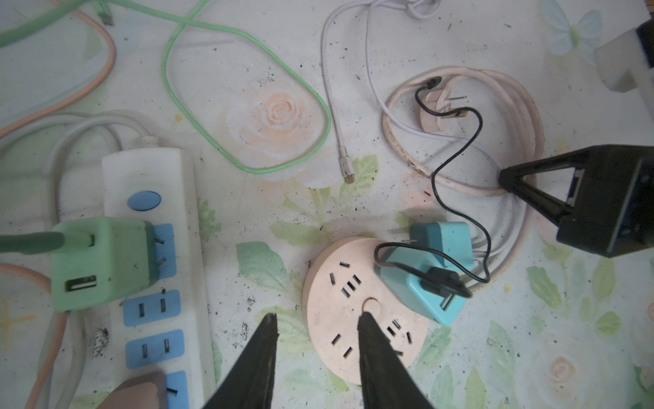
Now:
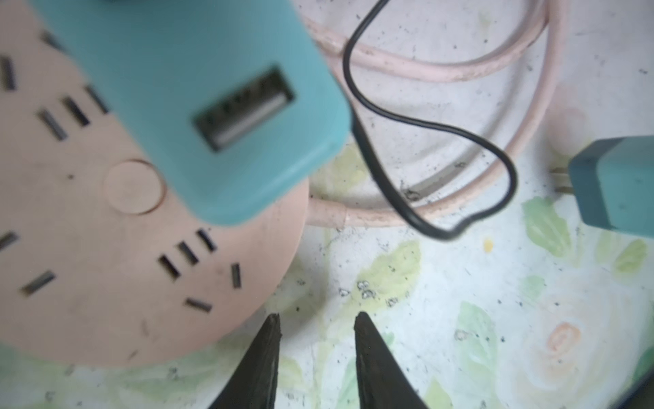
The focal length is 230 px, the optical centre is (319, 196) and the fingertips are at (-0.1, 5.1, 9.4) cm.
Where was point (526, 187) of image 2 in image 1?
[528, 259]
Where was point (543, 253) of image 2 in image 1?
[542, 303]
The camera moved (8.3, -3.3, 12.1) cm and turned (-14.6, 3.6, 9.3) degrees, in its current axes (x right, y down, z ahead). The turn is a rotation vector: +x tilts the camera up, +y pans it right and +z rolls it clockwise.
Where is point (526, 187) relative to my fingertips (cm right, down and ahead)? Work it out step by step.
In image 1: (528, 259)
Lens distortion: small, but non-square pixels can throw off triangulation
Depth by eye: about 13.8 cm
Right of the camera = (x - centre x) * depth / focal length = (526 - 319) * 13.8 / 230 = 12.4 cm
Down from the camera = (y - centre y) * depth / focal length = (187 - 196) * 13.8 / 230 = -0.5 cm
Offset = (right, down, depth) - fingertips = (12.4, -0.5, 13.8) - (-0.1, 5.1, 9.4) = (12.5, -5.6, 4.4) cm
Between the fingers? no
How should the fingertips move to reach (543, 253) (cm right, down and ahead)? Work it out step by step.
In image 1: (542, 303)
Lens distortion: small, but non-square pixels can throw off triangulation
Depth by eye: about 14.6 cm
Right of the camera: about 14.3 cm
Down from the camera: about 3.4 cm
Offset = (right, down, depth) - fingertips = (14.3, 3.4, 14.6) - (-0.1, 5.1, 9.4) = (14.4, -1.7, 5.2) cm
Between the fingers? no
